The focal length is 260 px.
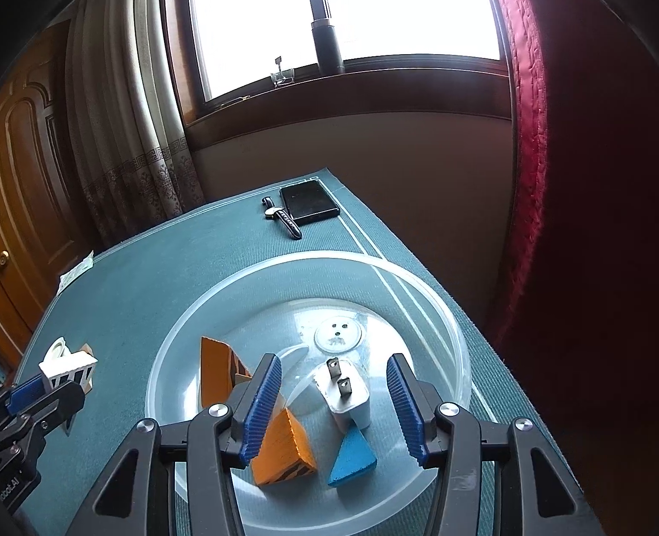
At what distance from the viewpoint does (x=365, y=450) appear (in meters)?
0.104

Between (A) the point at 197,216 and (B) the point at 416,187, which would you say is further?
(B) the point at 416,187

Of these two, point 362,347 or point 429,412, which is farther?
point 362,347

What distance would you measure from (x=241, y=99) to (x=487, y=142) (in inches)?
27.53

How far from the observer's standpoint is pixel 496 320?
0.507 metres

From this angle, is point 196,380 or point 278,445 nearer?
point 278,445

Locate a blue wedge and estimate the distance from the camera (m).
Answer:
(354,454), 0.104 m

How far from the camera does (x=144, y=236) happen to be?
49.5cm

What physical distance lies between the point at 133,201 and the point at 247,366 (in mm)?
1052

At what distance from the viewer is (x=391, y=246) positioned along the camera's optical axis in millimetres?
294

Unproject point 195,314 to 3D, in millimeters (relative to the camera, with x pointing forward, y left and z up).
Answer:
(209, 119, -39)

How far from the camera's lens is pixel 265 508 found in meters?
0.102

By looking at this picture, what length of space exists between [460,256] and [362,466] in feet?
2.291

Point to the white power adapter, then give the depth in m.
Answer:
[349, 400], 0.117 m

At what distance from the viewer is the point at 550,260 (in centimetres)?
32.0

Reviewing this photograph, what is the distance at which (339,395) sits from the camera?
12.0 centimetres

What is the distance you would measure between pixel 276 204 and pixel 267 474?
41.4cm

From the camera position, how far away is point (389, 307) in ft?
0.711

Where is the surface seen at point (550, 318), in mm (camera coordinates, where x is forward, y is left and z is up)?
(351, -407, -82)
